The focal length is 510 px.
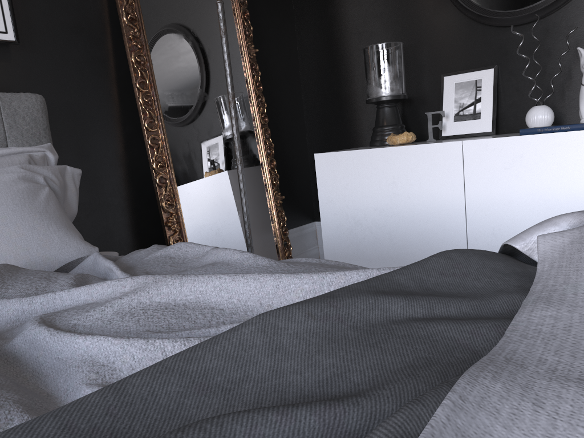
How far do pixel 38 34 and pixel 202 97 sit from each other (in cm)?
92

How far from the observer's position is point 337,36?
3600 mm

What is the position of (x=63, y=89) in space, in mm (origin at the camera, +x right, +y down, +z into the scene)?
(-1100, -669, 2430)

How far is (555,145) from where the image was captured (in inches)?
90.3

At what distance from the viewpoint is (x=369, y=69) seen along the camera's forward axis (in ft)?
10.4

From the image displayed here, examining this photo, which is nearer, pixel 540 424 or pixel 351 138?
pixel 540 424

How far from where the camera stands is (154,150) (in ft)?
8.75

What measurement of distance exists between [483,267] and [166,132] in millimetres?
2205

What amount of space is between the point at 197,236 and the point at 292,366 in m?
2.36

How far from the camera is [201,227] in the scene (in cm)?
291

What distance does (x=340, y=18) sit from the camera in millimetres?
3560

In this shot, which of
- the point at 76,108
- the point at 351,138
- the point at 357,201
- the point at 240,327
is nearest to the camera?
the point at 240,327

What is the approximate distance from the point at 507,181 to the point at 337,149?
5.10ft

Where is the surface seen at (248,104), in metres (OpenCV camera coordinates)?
(-0.28, -0.81, 3.28)

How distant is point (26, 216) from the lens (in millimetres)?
1576

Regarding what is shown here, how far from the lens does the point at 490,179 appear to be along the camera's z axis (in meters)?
2.50

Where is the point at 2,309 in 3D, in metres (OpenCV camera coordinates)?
(-0.56, 0.16, 0.98)

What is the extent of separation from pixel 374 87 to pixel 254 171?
927 mm

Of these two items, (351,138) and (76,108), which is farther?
(351,138)

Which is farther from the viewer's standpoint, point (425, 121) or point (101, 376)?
point (425, 121)

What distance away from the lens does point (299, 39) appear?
3.80 metres

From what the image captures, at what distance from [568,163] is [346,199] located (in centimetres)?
120

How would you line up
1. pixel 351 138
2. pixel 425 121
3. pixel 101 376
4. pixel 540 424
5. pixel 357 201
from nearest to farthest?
pixel 540 424, pixel 101 376, pixel 357 201, pixel 425 121, pixel 351 138
